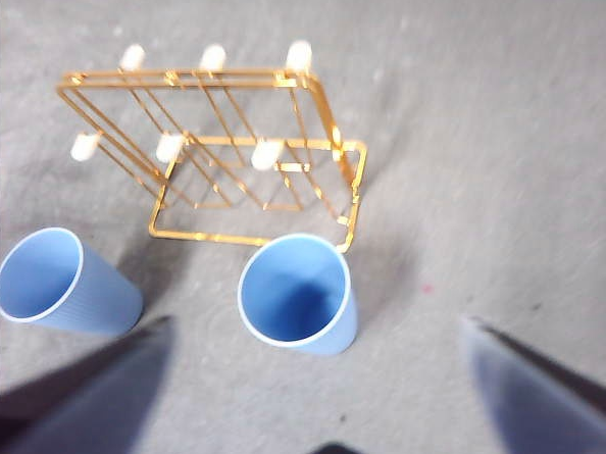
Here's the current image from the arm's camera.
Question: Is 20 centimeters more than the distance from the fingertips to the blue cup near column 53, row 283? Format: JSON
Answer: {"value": false}

